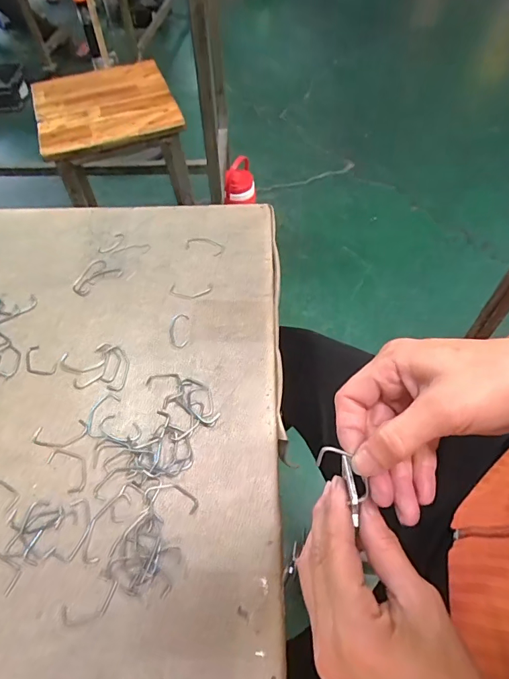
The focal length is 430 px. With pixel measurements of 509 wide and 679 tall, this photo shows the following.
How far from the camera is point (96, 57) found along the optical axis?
1.63 meters

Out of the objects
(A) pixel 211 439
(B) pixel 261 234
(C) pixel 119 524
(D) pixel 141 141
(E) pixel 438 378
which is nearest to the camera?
(E) pixel 438 378

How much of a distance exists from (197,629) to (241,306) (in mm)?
257

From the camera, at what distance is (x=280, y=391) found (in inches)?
14.30

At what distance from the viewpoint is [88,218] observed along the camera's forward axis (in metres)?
0.48

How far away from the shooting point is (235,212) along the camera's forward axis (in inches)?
18.75

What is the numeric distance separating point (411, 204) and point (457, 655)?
1677 millimetres

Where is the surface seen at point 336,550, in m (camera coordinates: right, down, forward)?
(0.041, 0.106, 0.215)

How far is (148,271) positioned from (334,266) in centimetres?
112.4

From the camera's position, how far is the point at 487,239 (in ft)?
5.34

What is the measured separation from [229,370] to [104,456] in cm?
12.0

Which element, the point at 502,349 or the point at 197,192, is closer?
the point at 502,349

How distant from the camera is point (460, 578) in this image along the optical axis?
0.908 ft

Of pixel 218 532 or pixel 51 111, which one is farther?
pixel 51 111

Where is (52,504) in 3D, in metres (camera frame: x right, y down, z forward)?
(-0.147, 0.120, 0.312)

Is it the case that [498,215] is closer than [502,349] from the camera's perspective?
No

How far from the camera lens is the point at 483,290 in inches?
59.45

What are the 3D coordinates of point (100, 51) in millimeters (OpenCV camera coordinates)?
(-585, -1092, 1628)

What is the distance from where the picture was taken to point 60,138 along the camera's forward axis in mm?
875

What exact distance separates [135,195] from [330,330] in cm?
100.0

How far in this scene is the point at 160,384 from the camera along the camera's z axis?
1.196 ft

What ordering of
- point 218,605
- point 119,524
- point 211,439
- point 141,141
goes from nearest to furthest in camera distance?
point 218,605, point 119,524, point 211,439, point 141,141

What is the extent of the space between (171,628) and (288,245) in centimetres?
133.0
